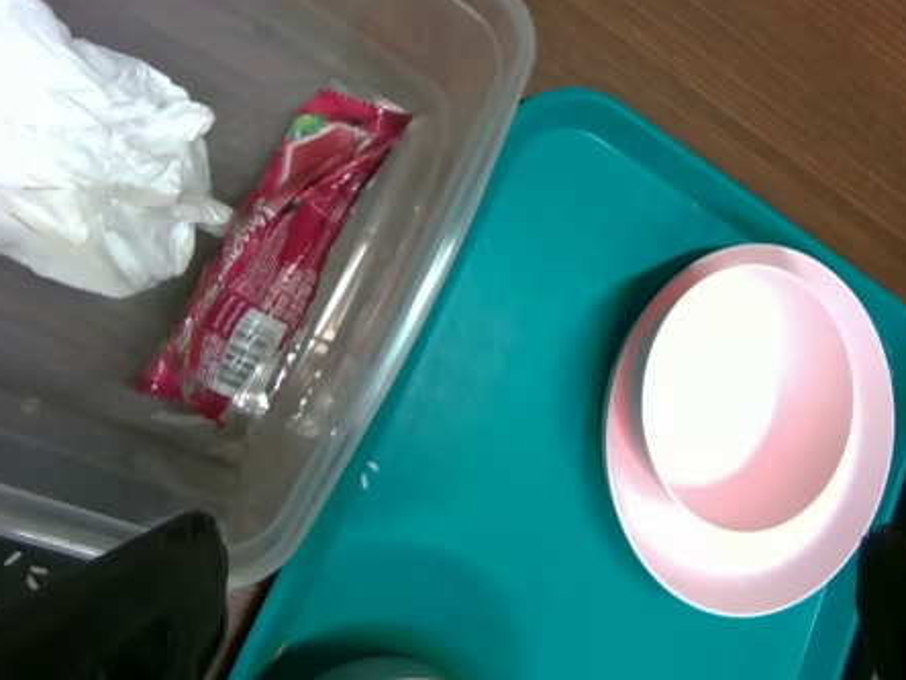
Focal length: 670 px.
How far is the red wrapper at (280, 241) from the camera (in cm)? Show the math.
Physical span ~ 13.3 cm
Edge pixels: (195, 409), (354, 96)
Span in pixels = sqrt((354 - 195)**2 + (409 - 96)**2) = 351 px
Distance from the camera = focal length * physical span / span in pixels = 670 * 13.3 / 351 = 25.4 cm
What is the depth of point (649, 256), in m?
0.334
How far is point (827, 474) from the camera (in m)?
0.313
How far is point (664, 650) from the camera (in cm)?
33.3
